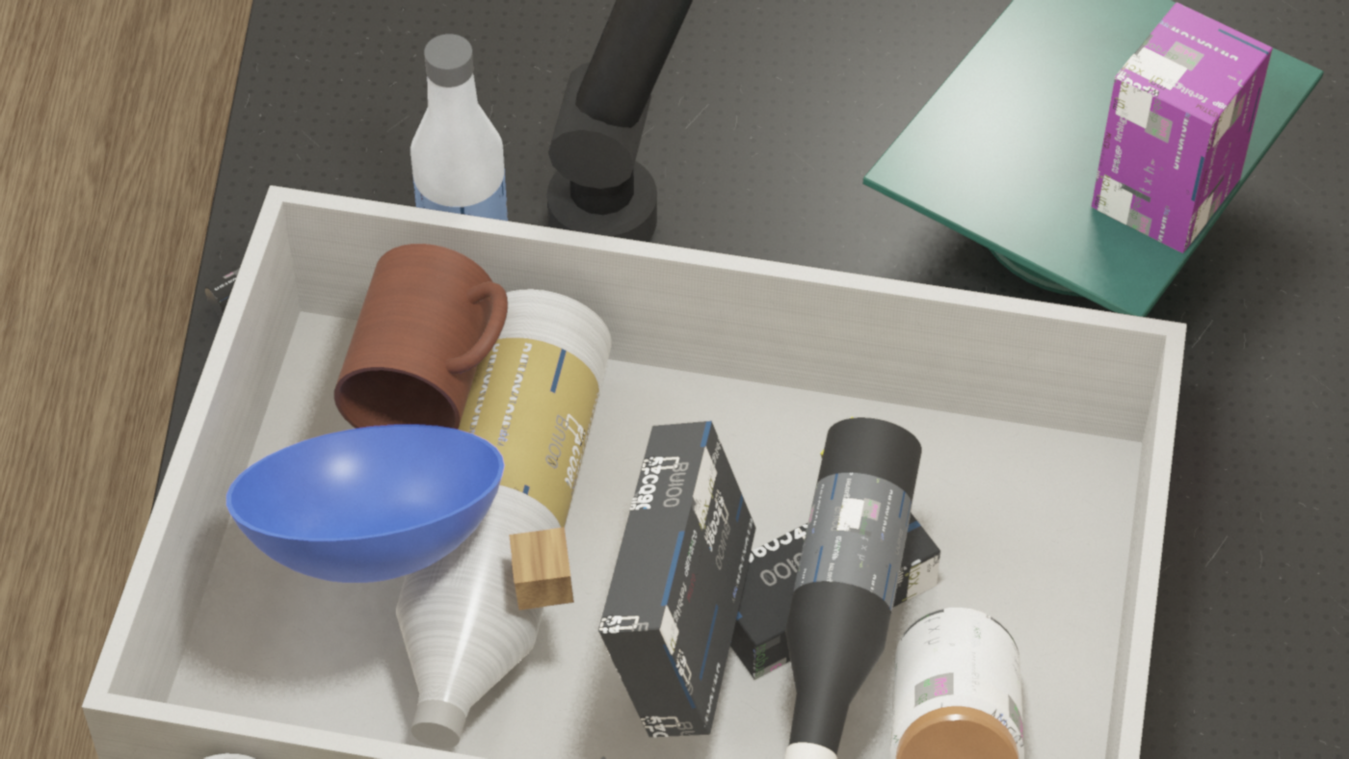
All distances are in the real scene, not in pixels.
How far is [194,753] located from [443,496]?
228 mm

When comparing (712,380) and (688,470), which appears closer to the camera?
(688,470)

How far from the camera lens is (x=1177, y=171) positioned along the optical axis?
6.035ft

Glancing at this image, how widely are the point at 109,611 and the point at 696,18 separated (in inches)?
36.22

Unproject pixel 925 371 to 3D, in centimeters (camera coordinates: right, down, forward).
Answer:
(16.5, -0.5, 190.3)

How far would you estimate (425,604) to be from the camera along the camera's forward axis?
175.2 cm

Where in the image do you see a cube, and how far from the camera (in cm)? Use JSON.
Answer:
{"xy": [541, 568], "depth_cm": 172.5}

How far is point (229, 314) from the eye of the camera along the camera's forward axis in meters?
1.833

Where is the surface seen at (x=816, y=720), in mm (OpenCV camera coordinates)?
(82, 198, 1676)

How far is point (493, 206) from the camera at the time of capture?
6.267 feet

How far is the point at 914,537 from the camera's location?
5.983 feet

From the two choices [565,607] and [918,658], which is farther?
[565,607]

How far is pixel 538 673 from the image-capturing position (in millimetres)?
1812

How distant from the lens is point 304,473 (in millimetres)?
1802

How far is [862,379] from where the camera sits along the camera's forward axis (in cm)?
192.3

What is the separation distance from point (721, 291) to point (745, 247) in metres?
0.151

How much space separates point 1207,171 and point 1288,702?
1.111 ft

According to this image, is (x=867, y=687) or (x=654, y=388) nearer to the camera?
(x=867, y=687)
